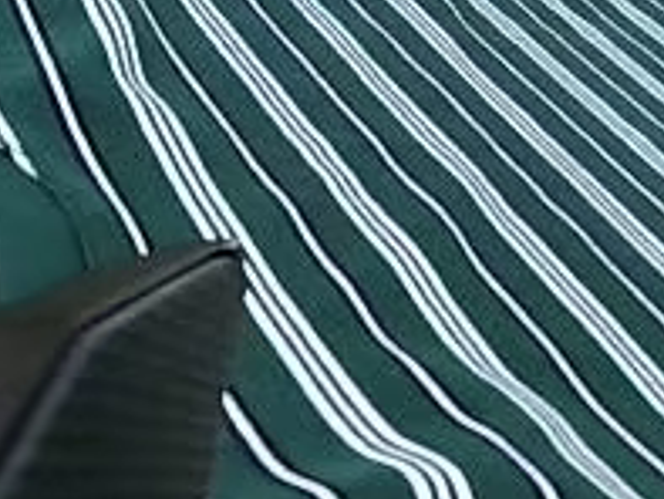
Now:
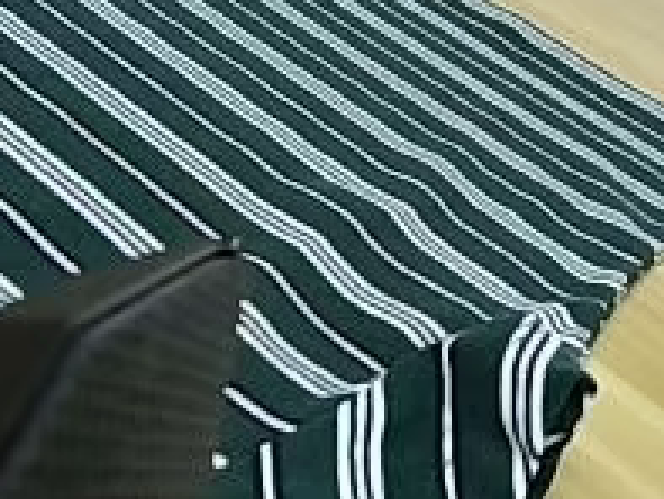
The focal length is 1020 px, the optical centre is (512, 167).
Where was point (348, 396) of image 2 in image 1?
out of view
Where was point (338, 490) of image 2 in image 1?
out of view
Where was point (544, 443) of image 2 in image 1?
out of view
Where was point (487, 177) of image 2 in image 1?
out of view
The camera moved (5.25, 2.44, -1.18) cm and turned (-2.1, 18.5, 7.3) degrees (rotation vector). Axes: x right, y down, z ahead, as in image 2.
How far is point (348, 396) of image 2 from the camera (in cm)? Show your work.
In image 1: out of view, so can't triangulate
Depth by eye ≈ 21.0 cm
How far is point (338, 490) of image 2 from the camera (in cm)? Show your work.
In image 1: out of view, so can't triangulate
Depth by eye ≈ 19.3 cm
